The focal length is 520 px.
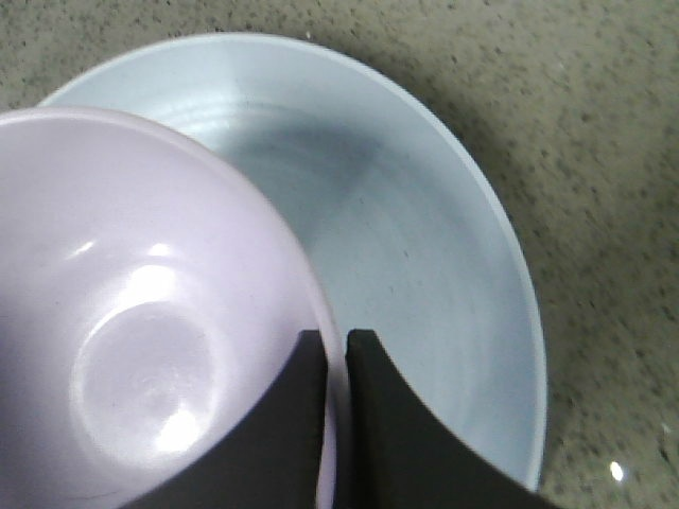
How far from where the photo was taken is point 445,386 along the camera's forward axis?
0.162 m

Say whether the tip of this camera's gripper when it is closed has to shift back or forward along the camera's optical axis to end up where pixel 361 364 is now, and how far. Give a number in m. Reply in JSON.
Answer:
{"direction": "back", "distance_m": 0.021}

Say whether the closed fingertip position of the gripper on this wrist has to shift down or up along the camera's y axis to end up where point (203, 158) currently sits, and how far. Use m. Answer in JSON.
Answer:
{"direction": "up", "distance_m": 0.048}

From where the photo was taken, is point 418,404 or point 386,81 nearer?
point 418,404

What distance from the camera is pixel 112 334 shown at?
156mm

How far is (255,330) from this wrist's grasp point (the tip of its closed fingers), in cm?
3.5

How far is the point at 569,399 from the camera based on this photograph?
0.161m

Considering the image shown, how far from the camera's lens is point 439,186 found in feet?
0.546

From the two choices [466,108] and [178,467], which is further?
[466,108]

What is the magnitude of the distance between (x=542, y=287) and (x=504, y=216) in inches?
1.33

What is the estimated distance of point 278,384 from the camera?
9.1 cm

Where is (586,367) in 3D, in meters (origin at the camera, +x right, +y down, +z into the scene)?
(0.075, 0.040, 0.162)

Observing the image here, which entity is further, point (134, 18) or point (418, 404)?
point (134, 18)

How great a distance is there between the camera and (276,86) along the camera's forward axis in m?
0.198

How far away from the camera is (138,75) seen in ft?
0.683

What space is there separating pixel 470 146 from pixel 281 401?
0.131 m

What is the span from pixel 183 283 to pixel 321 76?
8.8 centimetres

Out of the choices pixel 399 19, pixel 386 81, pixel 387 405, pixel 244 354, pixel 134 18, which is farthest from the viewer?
pixel 134 18

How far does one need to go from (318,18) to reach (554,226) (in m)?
0.126

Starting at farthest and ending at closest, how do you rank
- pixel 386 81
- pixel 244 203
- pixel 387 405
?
1. pixel 386 81
2. pixel 244 203
3. pixel 387 405

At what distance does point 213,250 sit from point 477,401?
88mm

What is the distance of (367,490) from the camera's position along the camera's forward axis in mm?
74

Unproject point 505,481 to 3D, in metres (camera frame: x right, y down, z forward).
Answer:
(0.020, 0.030, 0.065)

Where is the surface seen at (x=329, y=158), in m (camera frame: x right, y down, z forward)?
(-0.004, -0.029, 0.193)

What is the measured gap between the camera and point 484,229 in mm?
156

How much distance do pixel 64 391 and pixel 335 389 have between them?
96 millimetres

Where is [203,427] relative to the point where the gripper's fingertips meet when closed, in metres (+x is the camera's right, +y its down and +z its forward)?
(-0.038, 0.023, 0.027)
